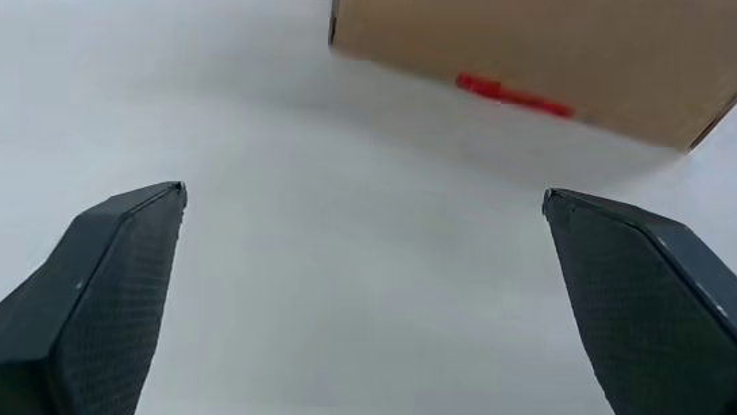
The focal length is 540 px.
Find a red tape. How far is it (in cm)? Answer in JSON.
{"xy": [513, 96], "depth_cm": 21.9}
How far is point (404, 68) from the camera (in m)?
0.228
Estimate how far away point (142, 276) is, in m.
0.079
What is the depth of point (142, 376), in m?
0.079
